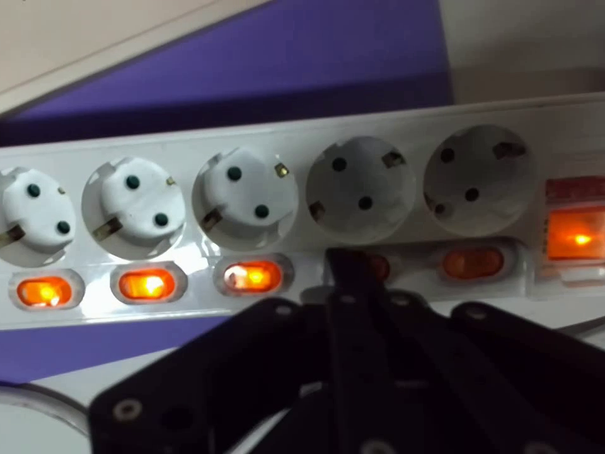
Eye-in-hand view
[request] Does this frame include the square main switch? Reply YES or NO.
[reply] YES
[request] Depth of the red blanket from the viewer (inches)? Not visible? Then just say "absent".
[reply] absent
